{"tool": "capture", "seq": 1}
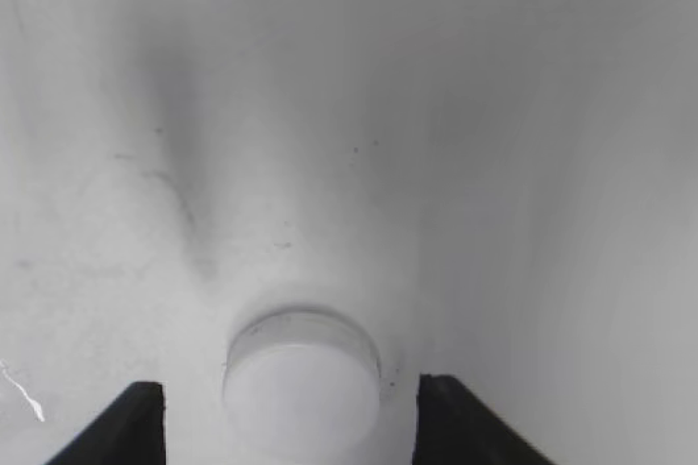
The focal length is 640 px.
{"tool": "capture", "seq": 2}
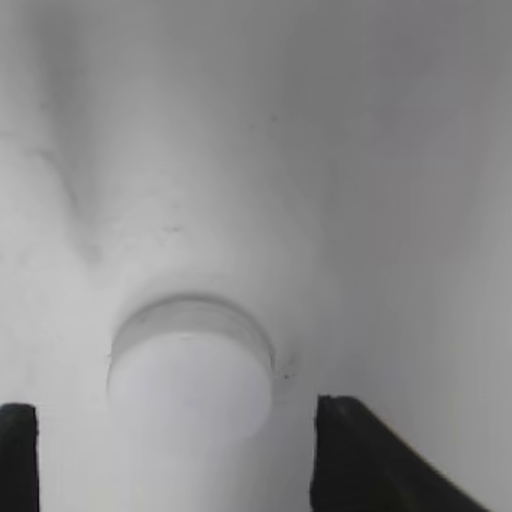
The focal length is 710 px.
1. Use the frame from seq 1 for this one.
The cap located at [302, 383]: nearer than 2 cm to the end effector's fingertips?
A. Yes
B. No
B
